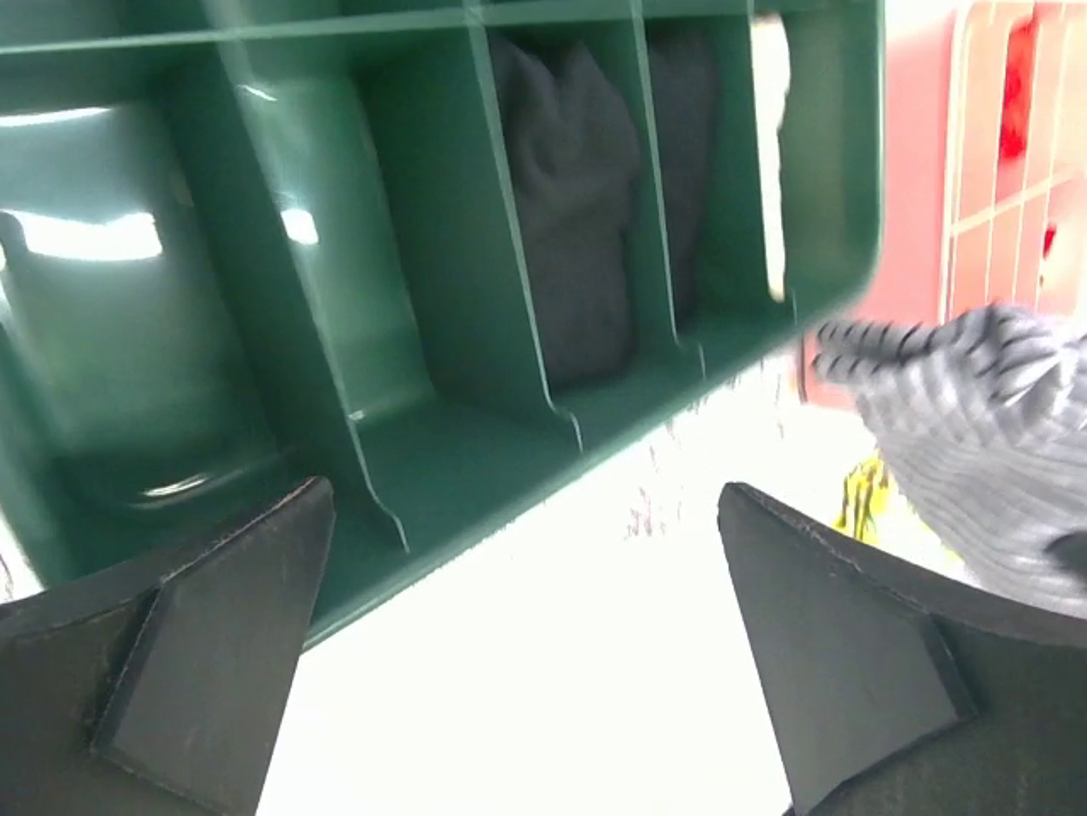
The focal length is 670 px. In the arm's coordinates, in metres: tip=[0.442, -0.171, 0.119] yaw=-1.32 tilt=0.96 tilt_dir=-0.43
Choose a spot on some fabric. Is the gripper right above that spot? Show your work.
Fabric: pixel (568, 128)
Spot straight below the gripper: (329, 425)
Gap right in the image ≈ 0.048 m
Gap up in the image ≈ 0.091 m
Image right, in the arm's axes = (cos(yaw), sin(yaw)) = (cos(-1.32), sin(-1.32)) = (0.248, -0.969)
Image up, in the arm's axes = (-sin(yaw), cos(yaw)) = (0.969, 0.248)
Move = gap right · image right + gap up · image up = 0.048 · (0.248, -0.969) + 0.091 · (0.969, 0.248) = (0.100, -0.024) m
New position = tip + move = (0.442, -0.171) + (0.100, -0.024) = (0.542, -0.195) m
Length of the move = √(0.100² + (-0.024)²) = 0.103 m
Lined up (within 0.02 m)? 0.103 ≥ 0.02, so no
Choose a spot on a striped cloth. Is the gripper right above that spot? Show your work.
Striped cloth: pixel (972, 403)
Spot straight below the gripper: (329, 425)
Gap right in the image ≈ 0.091 m
Gap up in the image ≈ 0.019 m
Image right, in the arm's axes = (cos(yaw), sin(yaw)) = (cos(-1.32), sin(-1.32)) = (0.248, -0.969)
Image up, in the arm's axes = (-sin(yaw), cos(yaw)) = (0.969, 0.248)
Move = gap right · image right + gap up · image up = 0.091 · (0.248, -0.969) + 0.019 · (0.969, 0.248) = (0.041, -0.083) m
New position = tip + move = (0.442, -0.171) + (0.041, -0.083) = (0.483, -0.254) m
Length of the move = √(0.041² + (-0.083)²) = 0.093 m
Lined up (within 0.02 m)? 0.093 ≥ 0.02, so no
